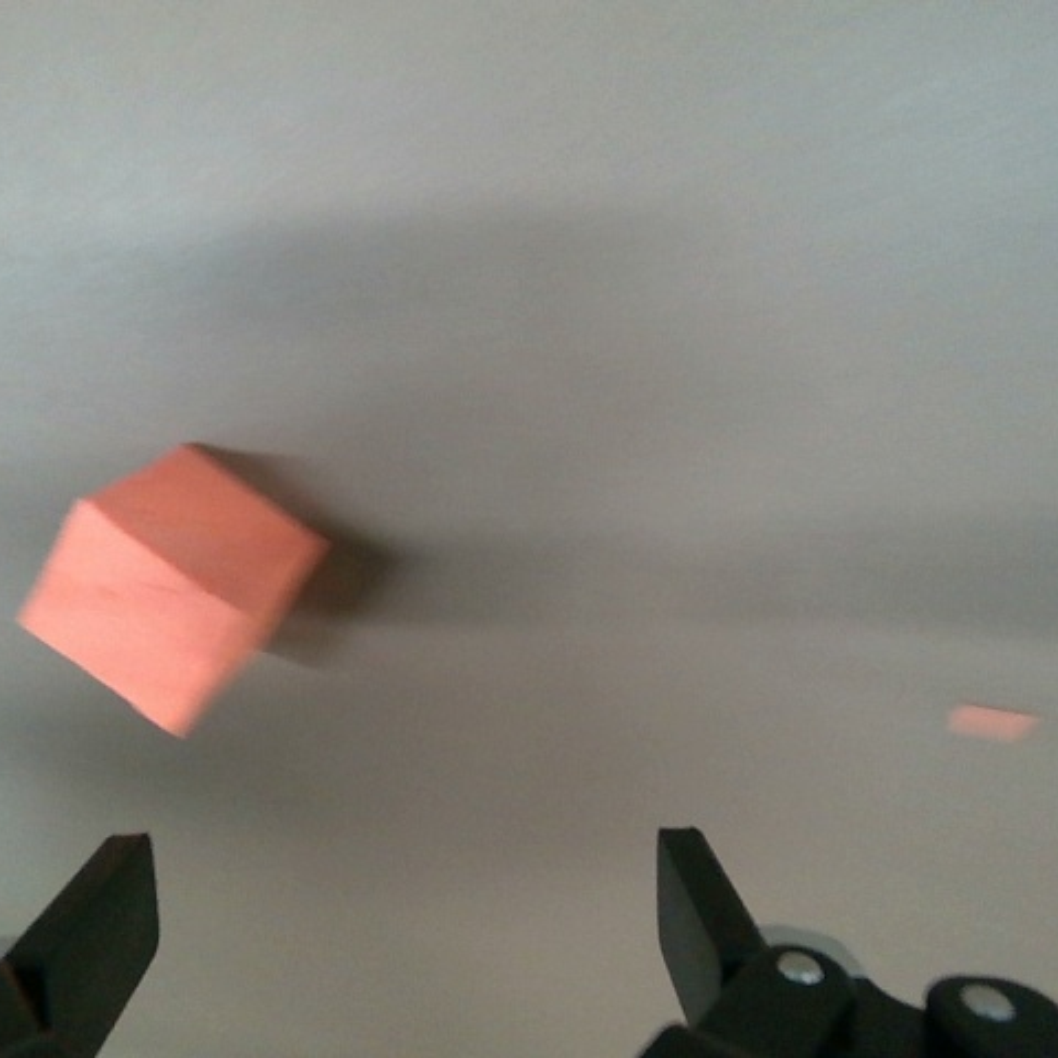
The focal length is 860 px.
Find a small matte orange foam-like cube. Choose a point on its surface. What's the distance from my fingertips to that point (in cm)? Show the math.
Where the fingertips would meet: at (407, 843), depth ≈ 16.4 cm
Small matte orange foam-like cube: at (173, 574), depth ≈ 26.4 cm
Ahead = object depth - fingertip depth = 26.4 - 16.4 = 10.0 cm
Right of the fingertips ≈ -7.9 cm
Down from the fingertips ≈ -4.7 cm
Distance = √(ahead² + right² + down²) = √(10.0² + (-7.9)² + (-4.7)²) = 13.6 cm
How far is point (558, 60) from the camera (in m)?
0.240
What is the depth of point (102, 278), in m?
0.300
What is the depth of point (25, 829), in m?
0.415
